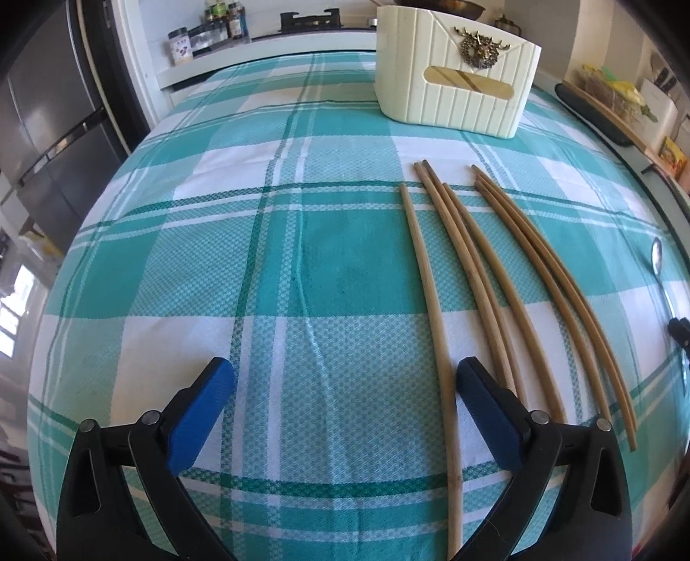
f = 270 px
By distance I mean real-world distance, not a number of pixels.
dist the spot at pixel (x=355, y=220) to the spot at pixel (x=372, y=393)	9.7 cm
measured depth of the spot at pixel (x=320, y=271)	13.7 cm
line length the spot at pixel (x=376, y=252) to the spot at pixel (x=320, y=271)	3.2 cm
